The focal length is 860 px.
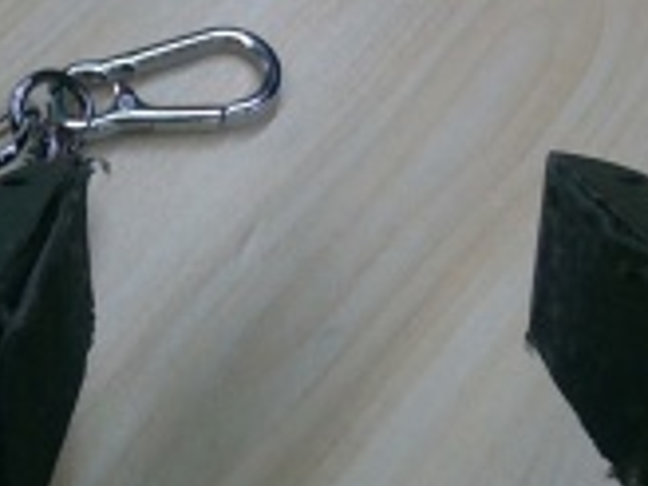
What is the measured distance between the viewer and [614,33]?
18.8 centimetres

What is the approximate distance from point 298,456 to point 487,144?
7.2 centimetres

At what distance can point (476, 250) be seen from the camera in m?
0.166

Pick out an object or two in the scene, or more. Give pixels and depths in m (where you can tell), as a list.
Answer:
- keychain (5, 171)
- silver carabiner clip (183, 81): 0.169 m

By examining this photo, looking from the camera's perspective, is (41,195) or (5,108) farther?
(5,108)

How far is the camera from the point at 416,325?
0.522 ft

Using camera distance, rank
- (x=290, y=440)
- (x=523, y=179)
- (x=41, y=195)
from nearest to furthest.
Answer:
(x=41, y=195) → (x=290, y=440) → (x=523, y=179)

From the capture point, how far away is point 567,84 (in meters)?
0.182

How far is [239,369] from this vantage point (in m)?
0.151

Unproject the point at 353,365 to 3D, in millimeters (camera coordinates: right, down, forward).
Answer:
(5, 21, 155)

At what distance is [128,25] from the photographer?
6.72 inches

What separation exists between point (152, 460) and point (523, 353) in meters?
0.068

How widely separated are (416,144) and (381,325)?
3.8cm

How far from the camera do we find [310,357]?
15.4 centimetres

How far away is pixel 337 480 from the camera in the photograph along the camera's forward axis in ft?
0.485

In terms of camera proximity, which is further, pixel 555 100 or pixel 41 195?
pixel 555 100

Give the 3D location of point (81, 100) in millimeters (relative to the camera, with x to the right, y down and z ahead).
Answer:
(-46, -27, 158)
